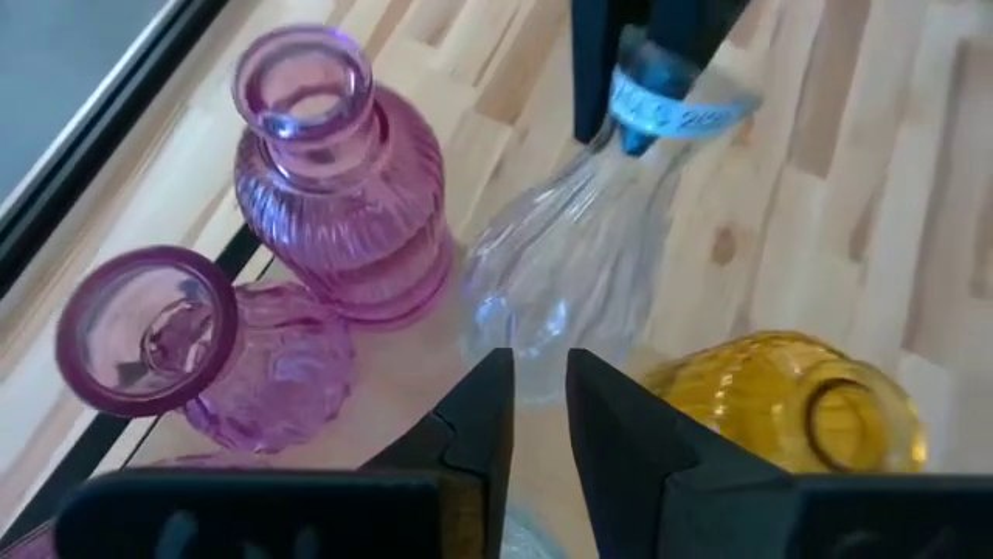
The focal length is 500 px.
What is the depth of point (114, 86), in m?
0.39
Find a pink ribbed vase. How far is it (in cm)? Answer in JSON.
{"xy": [339, 176], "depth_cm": 12.4}
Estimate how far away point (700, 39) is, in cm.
11.3
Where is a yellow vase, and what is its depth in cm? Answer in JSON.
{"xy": [804, 404], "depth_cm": 13.3}
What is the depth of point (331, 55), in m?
0.11
